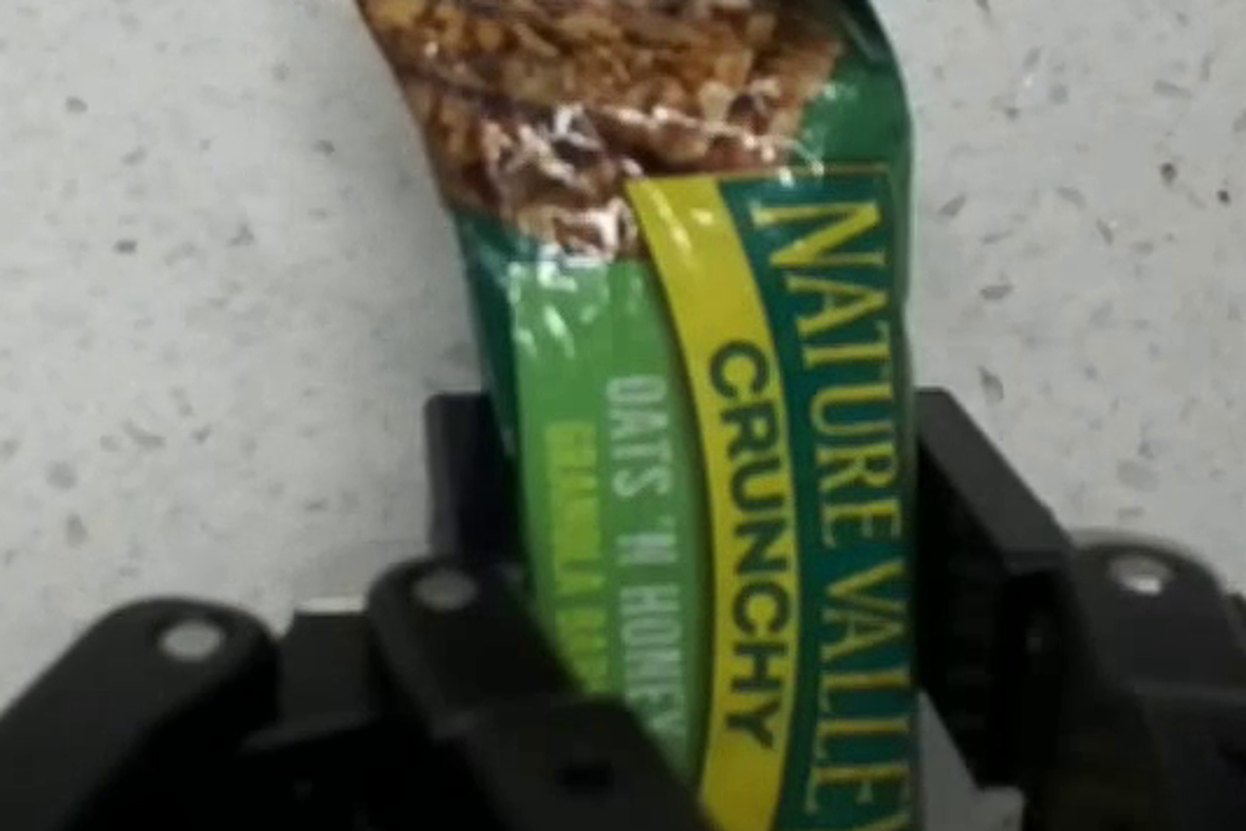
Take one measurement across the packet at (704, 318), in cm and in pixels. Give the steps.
Real span ≈ 3.8 cm
Edges: (487, 366), (906, 274)
Span in the image = sqrt((906 - 487)^2 + (366 - 274)^2) = 429 px
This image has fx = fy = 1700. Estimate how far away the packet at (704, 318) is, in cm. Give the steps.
Distance = focal length * real span / span in the image = 1700 * 3.8 / 429 = 15.1 cm
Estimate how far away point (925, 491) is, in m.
0.154
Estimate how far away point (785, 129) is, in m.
0.149
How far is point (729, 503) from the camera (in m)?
0.147
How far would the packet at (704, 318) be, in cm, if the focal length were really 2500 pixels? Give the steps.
Distance = focal length * real span / span in the image = 2500 * 3.8 / 429 = 22.1 cm
